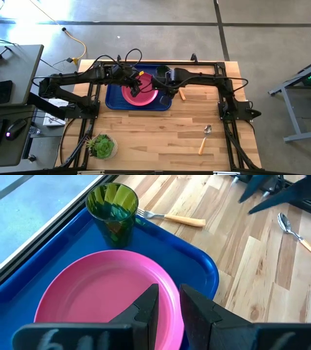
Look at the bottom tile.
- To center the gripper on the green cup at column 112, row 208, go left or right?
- Left, that's it.
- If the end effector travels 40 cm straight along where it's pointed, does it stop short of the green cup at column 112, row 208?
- No.
